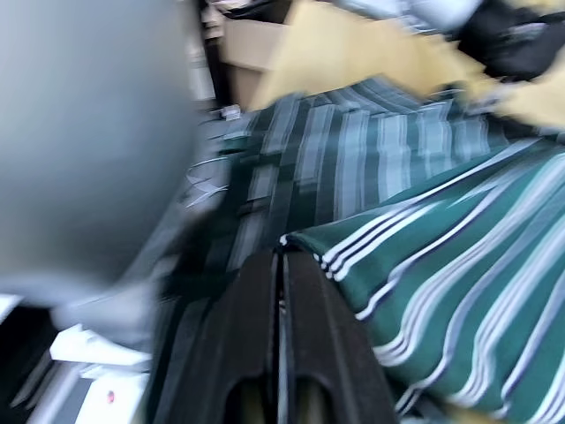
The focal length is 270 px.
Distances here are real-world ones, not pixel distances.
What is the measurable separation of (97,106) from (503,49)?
298 millimetres

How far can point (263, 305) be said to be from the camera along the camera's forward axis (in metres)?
0.07

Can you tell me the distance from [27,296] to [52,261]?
2.6 centimetres

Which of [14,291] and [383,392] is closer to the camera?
[383,392]

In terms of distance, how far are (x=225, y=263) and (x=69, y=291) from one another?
3.18 inches

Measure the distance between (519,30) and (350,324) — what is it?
0.29 m

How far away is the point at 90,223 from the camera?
5.17 inches

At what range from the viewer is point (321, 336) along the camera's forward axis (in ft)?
0.20

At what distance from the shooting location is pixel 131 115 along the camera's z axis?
13.9 cm

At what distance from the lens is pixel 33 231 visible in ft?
0.37

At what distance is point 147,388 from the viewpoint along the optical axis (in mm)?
133

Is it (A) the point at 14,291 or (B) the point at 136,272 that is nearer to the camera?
(A) the point at 14,291

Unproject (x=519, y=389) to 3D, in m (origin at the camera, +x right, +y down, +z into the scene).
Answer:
(0.105, 0.071, 0.116)

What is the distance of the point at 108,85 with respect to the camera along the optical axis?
12.7cm

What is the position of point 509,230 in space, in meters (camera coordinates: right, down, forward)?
(0.134, 0.001, 0.157)

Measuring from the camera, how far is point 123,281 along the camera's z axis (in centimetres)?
16.3

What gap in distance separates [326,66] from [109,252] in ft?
1.26

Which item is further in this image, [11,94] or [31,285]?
[31,285]

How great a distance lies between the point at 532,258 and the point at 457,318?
64 mm

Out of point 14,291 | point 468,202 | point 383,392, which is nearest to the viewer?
point 383,392

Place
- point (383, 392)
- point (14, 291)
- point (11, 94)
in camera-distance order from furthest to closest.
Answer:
1. point (14, 291)
2. point (11, 94)
3. point (383, 392)

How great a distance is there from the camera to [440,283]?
13.5cm

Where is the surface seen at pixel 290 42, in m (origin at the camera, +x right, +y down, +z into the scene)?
(0.015, -0.322, 0.464)
